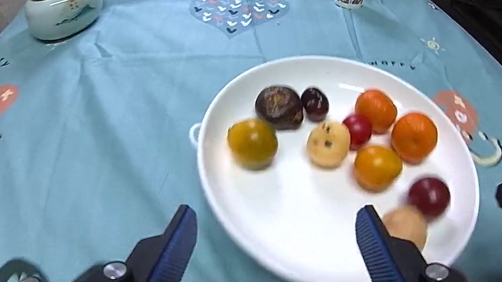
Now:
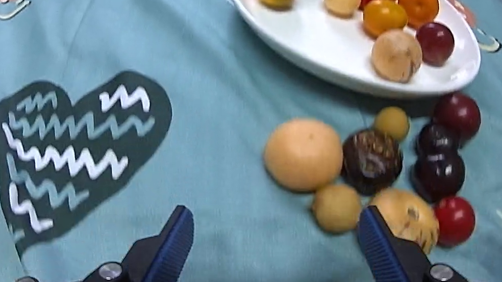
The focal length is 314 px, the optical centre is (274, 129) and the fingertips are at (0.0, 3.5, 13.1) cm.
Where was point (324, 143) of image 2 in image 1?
out of view
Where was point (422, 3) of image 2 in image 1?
[419, 140]
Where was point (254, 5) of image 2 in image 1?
[228, 165]
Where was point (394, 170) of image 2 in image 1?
out of view
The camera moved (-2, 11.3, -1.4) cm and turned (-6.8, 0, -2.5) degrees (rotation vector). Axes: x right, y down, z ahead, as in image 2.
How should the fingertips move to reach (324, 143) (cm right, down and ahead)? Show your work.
In image 1: out of view, so can't triangulate
Depth ~ 17.1 cm
Right of the camera = (x - centre x) * depth / focal length = (324 - 274) * 17.1 / 314 = 2.7 cm
Down from the camera = (y - centre y) * depth / focal length = (143 - 129) * 17.1 / 314 = 0.8 cm
From the fingertips = (right, down, depth) - fingertips = (2.7, 0.8, 17.1) - (0.0, 3.5, 13.1) = (2.7, -2.7, 4.0) cm
Between the fingers? no
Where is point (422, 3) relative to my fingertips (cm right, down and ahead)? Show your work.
In image 1: (419, 140)
Lens distortion: too large to triangulate
Depth ~ 28.0 cm
Right of the camera ~ 15.3 cm
Down from the camera ~ -12.9 cm
From the fingertips = (right, down, depth) - fingertips = (15.3, -12.9, 28.0) - (0.0, 3.5, 13.1) = (15.3, -16.4, 14.9) cm
Between the fingers? no
